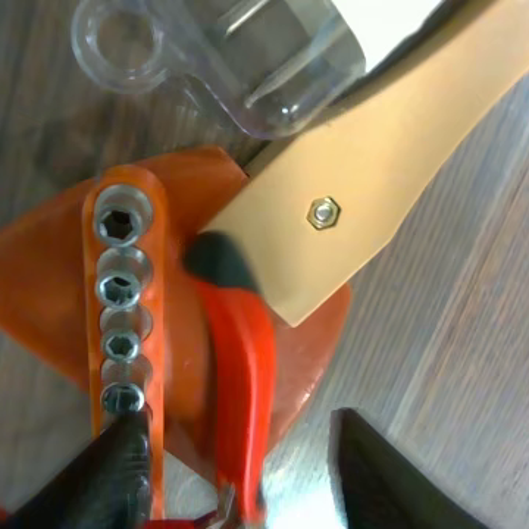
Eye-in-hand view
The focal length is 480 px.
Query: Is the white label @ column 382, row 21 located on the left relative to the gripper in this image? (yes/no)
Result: no
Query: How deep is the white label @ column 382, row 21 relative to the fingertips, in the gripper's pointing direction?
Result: 3.6 cm forward.
